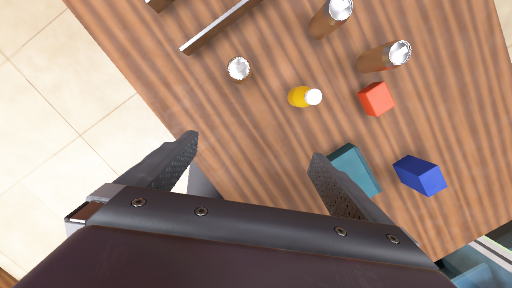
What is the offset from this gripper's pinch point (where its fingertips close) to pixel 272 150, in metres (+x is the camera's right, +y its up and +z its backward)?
(0.052, -0.011, -0.404)

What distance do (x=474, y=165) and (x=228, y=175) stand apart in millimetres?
822

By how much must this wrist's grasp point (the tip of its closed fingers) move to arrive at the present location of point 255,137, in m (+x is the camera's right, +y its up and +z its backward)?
(-0.001, 0.029, -0.392)

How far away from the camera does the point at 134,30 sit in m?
0.492

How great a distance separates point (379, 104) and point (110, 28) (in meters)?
0.736

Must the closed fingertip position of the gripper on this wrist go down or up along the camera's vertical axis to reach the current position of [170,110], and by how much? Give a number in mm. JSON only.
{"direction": "up", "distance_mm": 105}

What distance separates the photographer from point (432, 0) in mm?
512

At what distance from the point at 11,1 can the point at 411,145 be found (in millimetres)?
2200

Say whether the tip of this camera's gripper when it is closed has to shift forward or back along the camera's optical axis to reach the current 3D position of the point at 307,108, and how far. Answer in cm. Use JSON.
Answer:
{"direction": "forward", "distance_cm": 37.9}

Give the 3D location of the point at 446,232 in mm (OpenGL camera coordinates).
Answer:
(701, -325, -701)

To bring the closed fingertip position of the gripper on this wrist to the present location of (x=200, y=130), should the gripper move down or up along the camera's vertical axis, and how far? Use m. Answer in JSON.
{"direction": "up", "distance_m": 0.049}

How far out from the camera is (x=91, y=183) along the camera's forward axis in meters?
1.435

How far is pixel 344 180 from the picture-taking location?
5.35 inches

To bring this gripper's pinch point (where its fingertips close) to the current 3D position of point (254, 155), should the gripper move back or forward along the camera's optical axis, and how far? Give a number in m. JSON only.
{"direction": "forward", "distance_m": 0.405}

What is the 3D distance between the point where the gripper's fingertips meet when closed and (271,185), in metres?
0.454

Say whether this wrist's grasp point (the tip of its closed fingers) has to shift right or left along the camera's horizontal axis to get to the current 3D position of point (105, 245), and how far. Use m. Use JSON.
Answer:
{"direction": "left", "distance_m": 0.036}

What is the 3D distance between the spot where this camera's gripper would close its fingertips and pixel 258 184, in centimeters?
44.6

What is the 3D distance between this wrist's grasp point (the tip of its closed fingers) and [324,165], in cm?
6.4

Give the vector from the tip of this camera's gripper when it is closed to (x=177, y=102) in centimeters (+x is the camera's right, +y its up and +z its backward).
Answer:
(-22.2, 12.7, -35.5)

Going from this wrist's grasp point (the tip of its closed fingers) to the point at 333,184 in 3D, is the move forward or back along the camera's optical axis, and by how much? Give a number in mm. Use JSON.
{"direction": "back", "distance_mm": 48}
